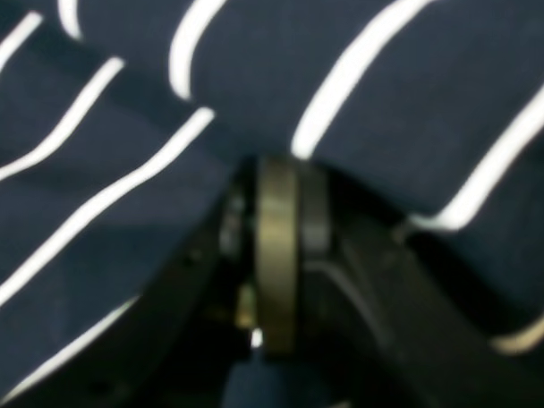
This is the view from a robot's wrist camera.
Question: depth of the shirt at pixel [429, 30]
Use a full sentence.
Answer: The shirt at pixel [429, 30] is at a depth of 9.2 cm.

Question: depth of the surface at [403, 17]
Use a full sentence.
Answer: The surface at [403, 17] is at a depth of 9.5 cm.

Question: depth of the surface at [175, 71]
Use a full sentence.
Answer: The surface at [175, 71] is at a depth of 11.7 cm.

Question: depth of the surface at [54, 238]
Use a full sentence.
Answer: The surface at [54, 238] is at a depth of 14.1 cm.

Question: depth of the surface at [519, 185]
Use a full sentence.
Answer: The surface at [519, 185] is at a depth of 8.5 cm.

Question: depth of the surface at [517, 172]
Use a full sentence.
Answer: The surface at [517, 172] is at a depth of 8.5 cm.

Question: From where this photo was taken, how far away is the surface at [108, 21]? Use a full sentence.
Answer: The surface at [108, 21] lies at roughly 12.3 cm from the camera.

